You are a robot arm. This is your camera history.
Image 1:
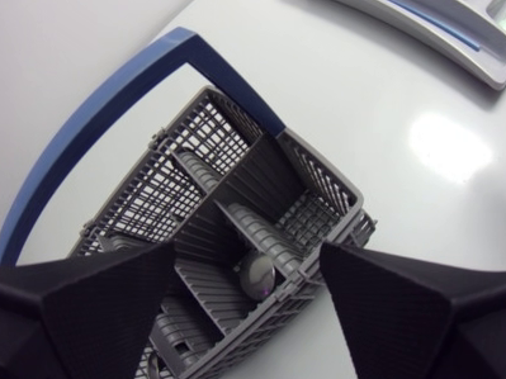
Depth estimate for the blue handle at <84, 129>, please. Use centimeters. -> 9 centimetres.
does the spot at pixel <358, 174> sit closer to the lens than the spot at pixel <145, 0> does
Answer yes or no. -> Yes.
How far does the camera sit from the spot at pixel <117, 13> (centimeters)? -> 44 centimetres.
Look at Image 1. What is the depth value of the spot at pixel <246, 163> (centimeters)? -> 18 centimetres.
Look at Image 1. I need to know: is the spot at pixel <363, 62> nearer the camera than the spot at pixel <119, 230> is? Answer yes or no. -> No.
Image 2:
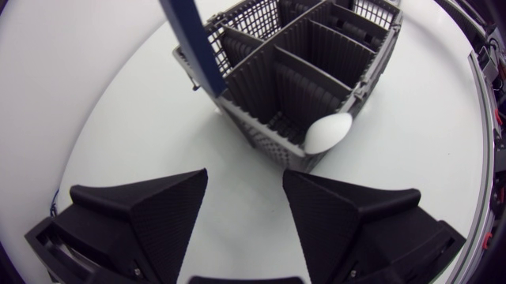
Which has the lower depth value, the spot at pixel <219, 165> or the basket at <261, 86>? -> The basket at <261, 86>.
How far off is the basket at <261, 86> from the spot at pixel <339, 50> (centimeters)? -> 8 centimetres.
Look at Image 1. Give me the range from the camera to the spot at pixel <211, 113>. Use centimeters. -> 23 centimetres.
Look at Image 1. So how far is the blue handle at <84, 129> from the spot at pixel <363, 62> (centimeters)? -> 31 centimetres.
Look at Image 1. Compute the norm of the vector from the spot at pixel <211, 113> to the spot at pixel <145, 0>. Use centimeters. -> 43 centimetres.
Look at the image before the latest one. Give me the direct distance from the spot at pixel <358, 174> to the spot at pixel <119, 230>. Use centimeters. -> 23 centimetres.
